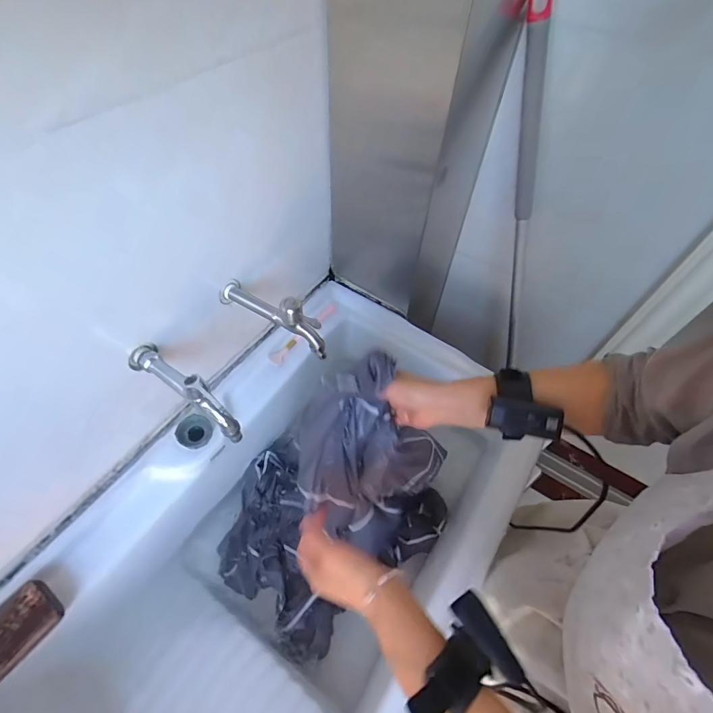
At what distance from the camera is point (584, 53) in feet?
1.899

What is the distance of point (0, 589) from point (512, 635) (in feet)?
2.033

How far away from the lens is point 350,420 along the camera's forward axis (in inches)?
18.77

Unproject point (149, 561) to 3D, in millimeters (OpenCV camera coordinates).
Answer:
(-337, 333, 627)

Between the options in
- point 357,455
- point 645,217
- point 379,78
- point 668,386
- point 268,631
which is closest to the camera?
point 668,386

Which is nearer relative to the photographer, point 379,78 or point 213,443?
point 213,443

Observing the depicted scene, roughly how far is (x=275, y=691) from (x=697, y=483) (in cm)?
56.3

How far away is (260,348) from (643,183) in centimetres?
74.7

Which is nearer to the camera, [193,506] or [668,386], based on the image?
[668,386]

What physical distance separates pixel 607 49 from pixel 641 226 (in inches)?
13.25

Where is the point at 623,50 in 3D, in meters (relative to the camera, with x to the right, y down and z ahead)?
(0.395, -0.453, 0.571)

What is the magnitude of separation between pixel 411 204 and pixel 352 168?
6.67 inches

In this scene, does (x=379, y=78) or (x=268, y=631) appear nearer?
(x=268, y=631)

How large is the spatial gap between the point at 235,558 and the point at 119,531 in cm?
18.1

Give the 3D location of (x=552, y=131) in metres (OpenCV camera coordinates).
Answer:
(0.334, -0.384, 0.657)

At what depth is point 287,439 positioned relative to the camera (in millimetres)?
790

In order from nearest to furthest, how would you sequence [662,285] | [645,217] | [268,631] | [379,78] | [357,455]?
[357,455]
[268,631]
[662,285]
[645,217]
[379,78]

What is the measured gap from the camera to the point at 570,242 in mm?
821

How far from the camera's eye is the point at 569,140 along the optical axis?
67.1cm

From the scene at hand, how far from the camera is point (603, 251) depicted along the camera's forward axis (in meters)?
0.834

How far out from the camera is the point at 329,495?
524mm

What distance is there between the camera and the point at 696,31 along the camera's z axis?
0.539 m

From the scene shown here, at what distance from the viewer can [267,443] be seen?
2.577ft
